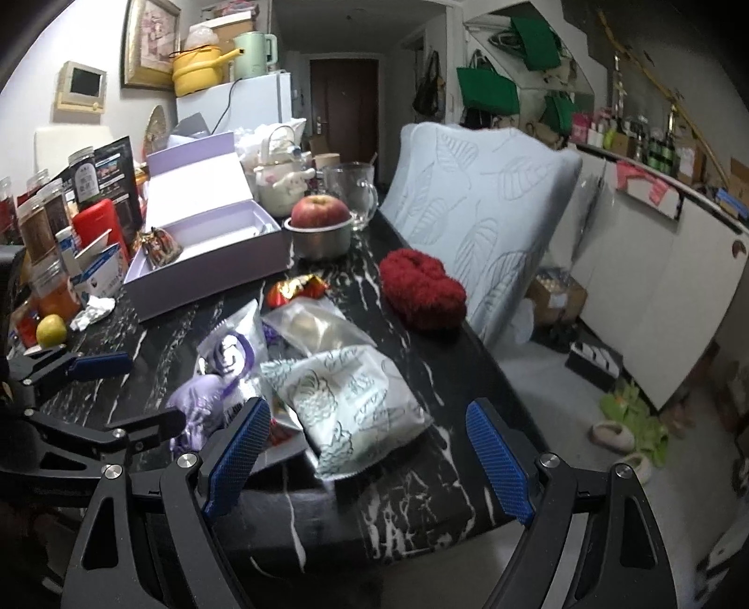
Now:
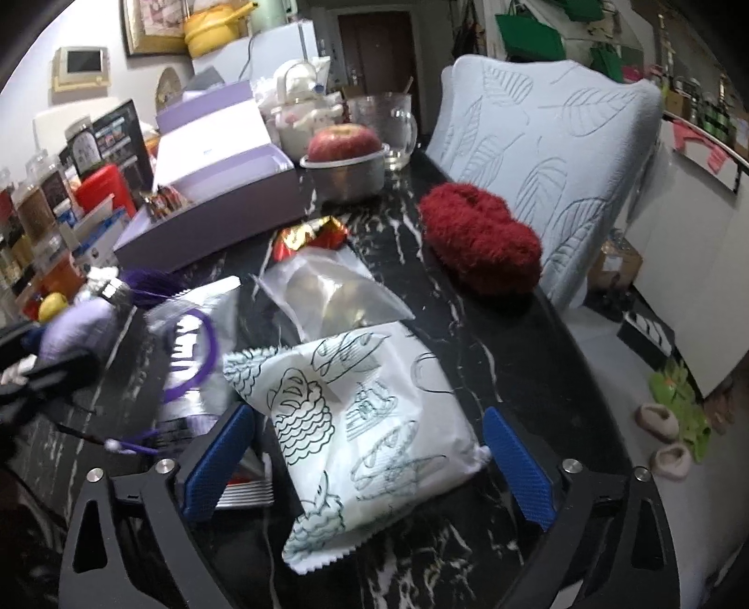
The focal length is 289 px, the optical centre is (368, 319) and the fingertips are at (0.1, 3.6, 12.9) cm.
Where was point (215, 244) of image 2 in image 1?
[212, 289]
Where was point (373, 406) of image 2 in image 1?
[360, 386]
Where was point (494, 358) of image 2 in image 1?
[431, 371]
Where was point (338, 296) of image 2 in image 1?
[328, 331]
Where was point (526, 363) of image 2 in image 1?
[454, 373]
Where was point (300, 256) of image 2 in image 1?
[298, 303]
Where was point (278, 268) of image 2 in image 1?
[281, 311]
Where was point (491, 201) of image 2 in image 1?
[431, 263]
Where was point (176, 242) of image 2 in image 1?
[180, 284]
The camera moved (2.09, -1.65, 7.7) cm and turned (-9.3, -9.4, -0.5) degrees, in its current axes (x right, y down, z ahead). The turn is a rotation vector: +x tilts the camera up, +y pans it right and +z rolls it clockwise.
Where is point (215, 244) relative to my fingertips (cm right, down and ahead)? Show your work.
Match in image 1: (212, 289)
Lens distortion: large, but it mostly cancels out here
With the camera's turn undone = (212, 289) rotated by (9.3, 9.4, 0.5) degrees = (266, 243)
Shift in x = 266 - 215 = 51 px
Pixels from centre = 266 - 368 = -102 px
Depth = (focal length · move right - pixels from centre · move ahead) / shift = (289 · 2.09 - (-102) · 7.7) / 51 = (604.01 - (-785.4)) / 51 = 1389.41 / 51 = 27.2 cm
Right of the camera ≈ -16.4 cm
Down from the camera ≈ -8.1 cm
Offset = (right, down, depth) - fingertips = (-16.4, -8.1, 27.2) - (0.1, 3.6, 12.9) = (-16.5, -11.7, 14.3) cm
Would the fingertips close on that exact spot? no
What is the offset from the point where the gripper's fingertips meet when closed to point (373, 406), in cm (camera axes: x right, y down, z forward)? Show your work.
Match in image 1: (360, 386)
Lens distortion: small
With the camera's turn undone = (360, 386) rotated by (9.3, 9.4, 0.5) degrees = (407, 338)
Shift in y = 338 - 406 = -68 px
Pixels from centre = 338 - 319 = 19 px
Depth = (focal length · move down - pixels from centre · move ahead) / shift = (289 · (-1.65) - 19 · 7.7) / (-68) = (-476.85 - 146.3) / (-68) = -623.15 / (-68) = 9.2 cm
Right of the camera = (x - centre x) · depth / focal length = (373 - 368) · 9.2 / 289 = 0.2 cm
Down from the camera = (y - centre y) · depth / focal length = (406 - 319) · 9.2 / 289 = 2.8 cm
Offset = (right, down, depth) - fingertips = (0.2, 2.8, 9.2) - (0.1, 3.6, 12.9) = (0.1, -0.8, -3.7) cm
Would the fingertips close on that exact spot? maybe
